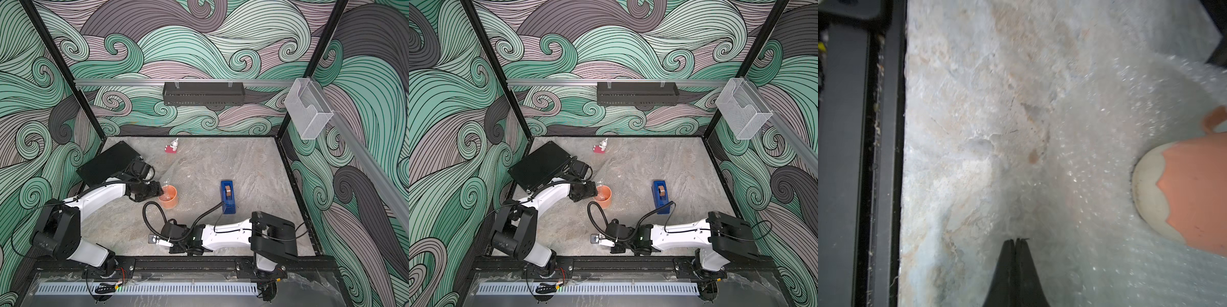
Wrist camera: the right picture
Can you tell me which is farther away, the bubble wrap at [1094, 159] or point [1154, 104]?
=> point [1154, 104]
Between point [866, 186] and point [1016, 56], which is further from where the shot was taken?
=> point [1016, 56]
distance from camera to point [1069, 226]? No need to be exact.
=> 6 inches
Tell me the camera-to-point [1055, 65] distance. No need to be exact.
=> 6 inches
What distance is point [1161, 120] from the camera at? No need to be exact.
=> 9 inches
